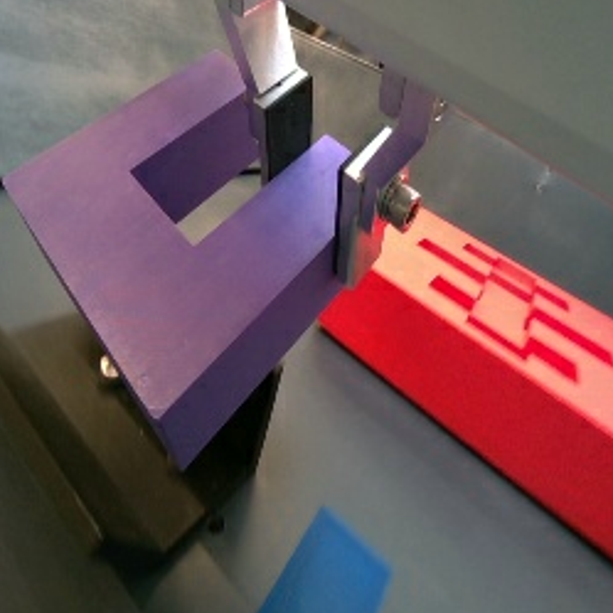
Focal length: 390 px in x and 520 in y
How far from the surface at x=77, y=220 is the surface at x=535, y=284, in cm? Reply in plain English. Taking depth into account, the surface at x=535, y=284 and the surface at x=77, y=220 are 39.9 centimeters apart.
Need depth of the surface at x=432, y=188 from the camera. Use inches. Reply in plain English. The surface at x=432, y=188 sits 20.5 inches from the camera.
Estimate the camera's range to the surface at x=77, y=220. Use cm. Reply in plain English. The estimated depth of the surface at x=77, y=220 from the camera is 18.7 centimeters.
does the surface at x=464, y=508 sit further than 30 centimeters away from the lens No.
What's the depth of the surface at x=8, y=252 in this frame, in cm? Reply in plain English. Measured from the camera, the surface at x=8, y=252 is 23.8 centimeters away.
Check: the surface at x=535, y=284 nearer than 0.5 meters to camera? Yes.
